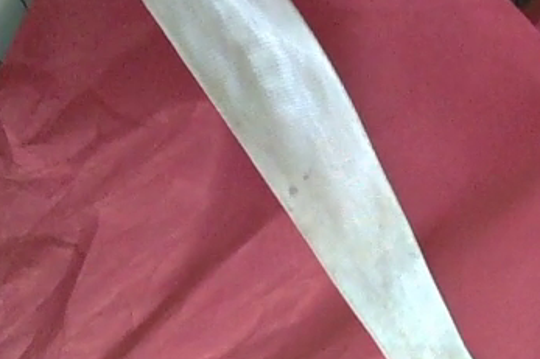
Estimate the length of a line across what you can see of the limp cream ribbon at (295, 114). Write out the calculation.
True size ~ 2.5 cm
Endpoints: (246, 148), (340, 84)
Apparent size = sqrt((340 - 246)**2 + (148 - 84)**2) = 114 px
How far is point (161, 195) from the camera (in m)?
0.134
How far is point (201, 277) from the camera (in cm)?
15.2
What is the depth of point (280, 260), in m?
0.160
